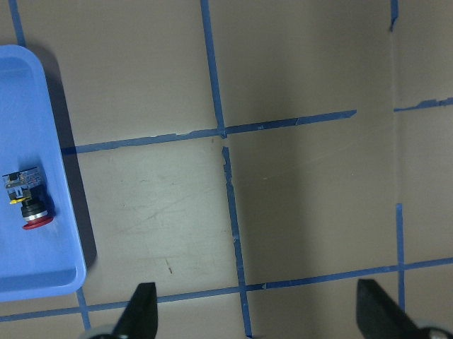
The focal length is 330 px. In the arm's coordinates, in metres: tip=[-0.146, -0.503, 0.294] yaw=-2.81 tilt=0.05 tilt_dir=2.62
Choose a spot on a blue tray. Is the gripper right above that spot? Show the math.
Blue tray: pixel (41, 259)
Going straight down, the gripper lands at: (231, 179)
Gap right in the picture: about -0.278 m
Gap up in the picture: about -0.113 m
Picture right, in the arm's axes = (cos(yaw), sin(yaw)) = (cos(-2.81), sin(-2.81)) = (-0.946, -0.326)
Picture up, in the arm's axes = (-sin(yaw), cos(yaw)) = (0.326, -0.946)
Move = gap right * picture right + gap up * picture up = -0.278 * (-0.946, -0.326) + (-0.113) * (0.326, -0.946) = (0.226, 0.198) m
Target = tip + move = (-0.146, -0.503) + (0.226, 0.198) = (0.080, -0.305) m
Distance to move = sqrt(0.226^2 + 0.198^2) = 0.300 m
Lined up (within 0.02 m)? 0.300 >= 0.02, so no
